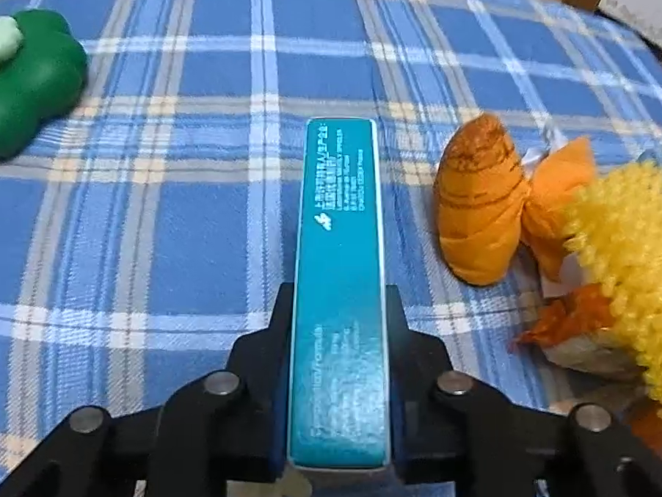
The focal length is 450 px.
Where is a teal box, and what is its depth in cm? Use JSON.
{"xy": [340, 383], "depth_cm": 7.9}
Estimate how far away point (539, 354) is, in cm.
15.2
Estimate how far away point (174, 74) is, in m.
0.204
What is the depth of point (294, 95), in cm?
20.9
